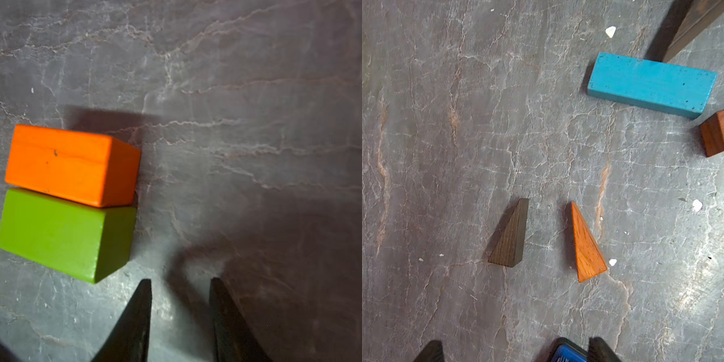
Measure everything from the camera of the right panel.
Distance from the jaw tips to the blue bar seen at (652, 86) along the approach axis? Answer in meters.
0.154m
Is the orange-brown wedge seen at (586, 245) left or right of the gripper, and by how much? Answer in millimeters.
Right: 58mm
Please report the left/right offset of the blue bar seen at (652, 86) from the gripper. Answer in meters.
Right: 0.109m
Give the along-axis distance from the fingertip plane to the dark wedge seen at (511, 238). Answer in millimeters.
125mm
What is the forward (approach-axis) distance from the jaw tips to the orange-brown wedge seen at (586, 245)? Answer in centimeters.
10.5cm
